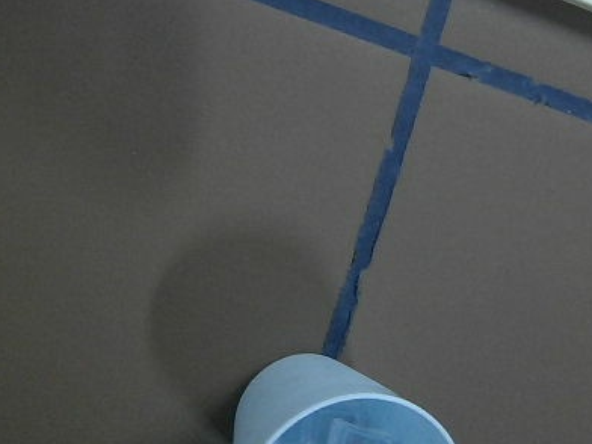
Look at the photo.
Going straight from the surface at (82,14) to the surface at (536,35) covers 19.9 cm.
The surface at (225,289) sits 29.8 cm from the camera.
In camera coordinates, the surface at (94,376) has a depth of 29.0 cm.
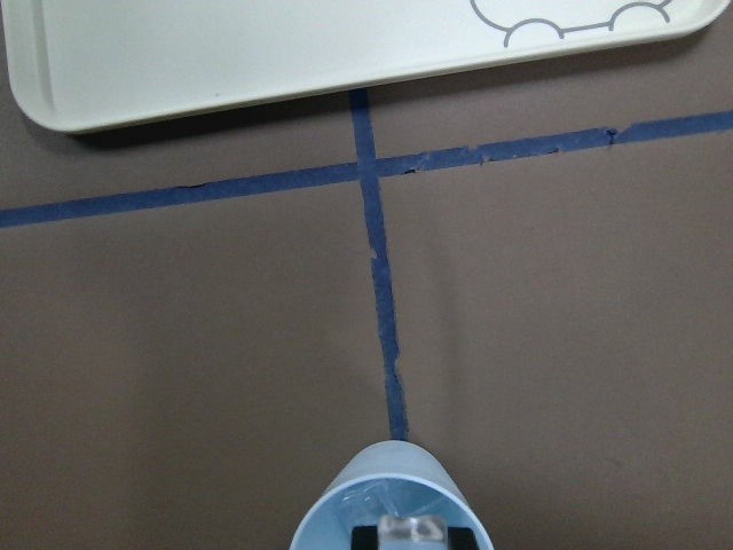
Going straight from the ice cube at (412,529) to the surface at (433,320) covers 13.0 cm.
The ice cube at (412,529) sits 15.8 cm from the camera.
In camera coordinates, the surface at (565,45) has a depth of 27.1 cm.
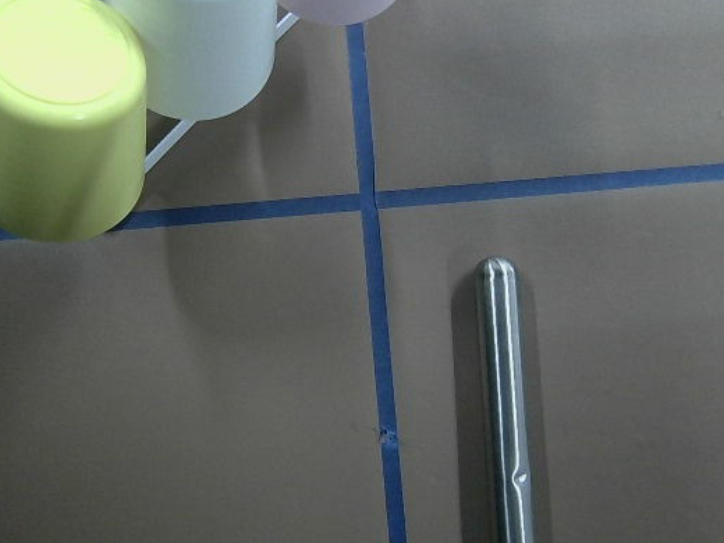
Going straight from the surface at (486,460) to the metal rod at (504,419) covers 2.8 cm.
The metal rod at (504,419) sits 35.3 cm from the camera.
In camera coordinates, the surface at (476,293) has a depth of 36.1 cm.
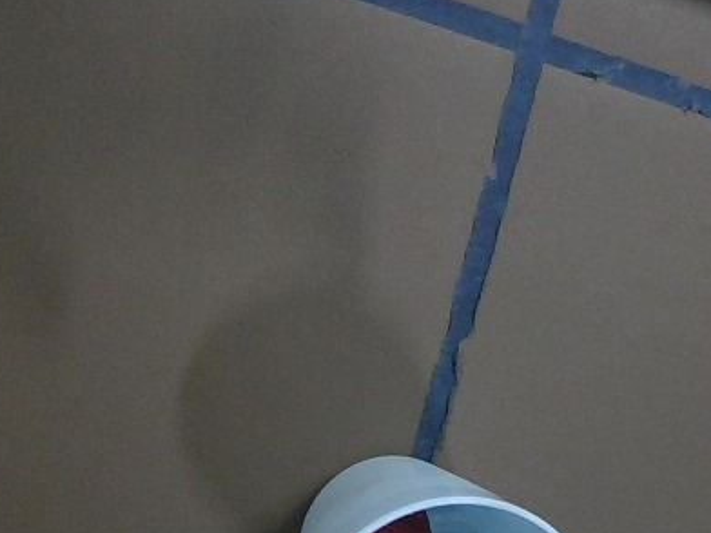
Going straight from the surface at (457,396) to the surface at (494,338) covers 2.3 cm.
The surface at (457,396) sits 27.7 cm from the camera.
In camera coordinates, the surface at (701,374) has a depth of 29.0 cm.
